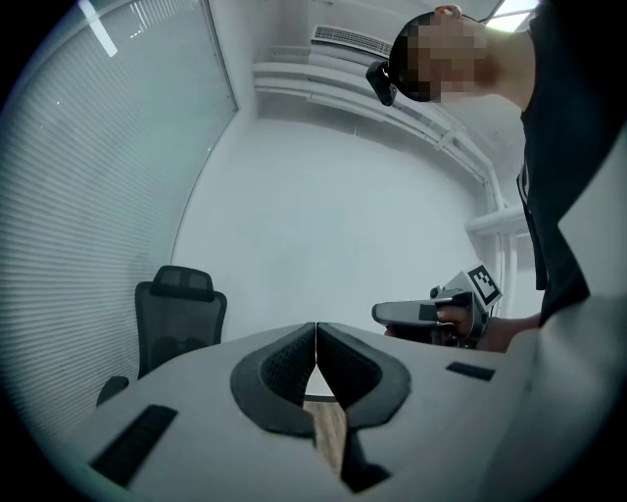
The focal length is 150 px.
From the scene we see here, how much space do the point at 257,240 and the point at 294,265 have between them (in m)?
0.338

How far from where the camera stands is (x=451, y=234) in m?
1.345

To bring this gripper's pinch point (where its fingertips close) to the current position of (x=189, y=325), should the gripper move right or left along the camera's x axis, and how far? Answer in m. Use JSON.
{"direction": "left", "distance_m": 0.693}

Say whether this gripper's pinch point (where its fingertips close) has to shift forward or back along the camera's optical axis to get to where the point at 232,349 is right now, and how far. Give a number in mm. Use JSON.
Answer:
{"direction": "back", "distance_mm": 44}

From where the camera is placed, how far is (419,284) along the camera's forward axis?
1.186 metres

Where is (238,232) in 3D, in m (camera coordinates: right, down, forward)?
(-0.583, -0.128, 1.058)

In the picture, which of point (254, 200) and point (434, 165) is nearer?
point (254, 200)

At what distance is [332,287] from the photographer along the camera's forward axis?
3.563 ft

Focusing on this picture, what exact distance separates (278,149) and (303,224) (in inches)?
32.16

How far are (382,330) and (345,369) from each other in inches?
50.84

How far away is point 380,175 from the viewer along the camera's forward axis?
133.3cm

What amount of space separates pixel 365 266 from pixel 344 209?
506 millimetres

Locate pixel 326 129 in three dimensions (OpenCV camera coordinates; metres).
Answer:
(0.136, -1.321, 1.365)

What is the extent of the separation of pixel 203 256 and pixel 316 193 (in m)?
1.045

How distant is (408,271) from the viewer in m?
1.193

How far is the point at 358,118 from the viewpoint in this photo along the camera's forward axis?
1.459 meters

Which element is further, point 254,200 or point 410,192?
point 410,192

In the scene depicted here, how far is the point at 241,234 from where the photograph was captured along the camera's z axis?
106.0 cm

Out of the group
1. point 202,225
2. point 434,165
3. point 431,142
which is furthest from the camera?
point 434,165

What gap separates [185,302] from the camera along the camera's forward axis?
0.646m

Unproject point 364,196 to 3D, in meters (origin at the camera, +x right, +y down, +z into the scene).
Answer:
(0.459, -0.482, 1.262)

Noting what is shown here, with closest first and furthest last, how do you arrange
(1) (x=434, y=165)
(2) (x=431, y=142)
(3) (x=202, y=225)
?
(3) (x=202, y=225) < (2) (x=431, y=142) < (1) (x=434, y=165)

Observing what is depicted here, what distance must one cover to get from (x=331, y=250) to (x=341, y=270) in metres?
0.170

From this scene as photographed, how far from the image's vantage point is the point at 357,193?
49.46 inches

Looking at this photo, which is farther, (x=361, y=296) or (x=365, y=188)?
(x=365, y=188)

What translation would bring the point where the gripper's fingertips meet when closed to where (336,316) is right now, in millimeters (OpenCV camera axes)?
(159, 451, 943)

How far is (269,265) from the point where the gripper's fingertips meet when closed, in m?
1.001
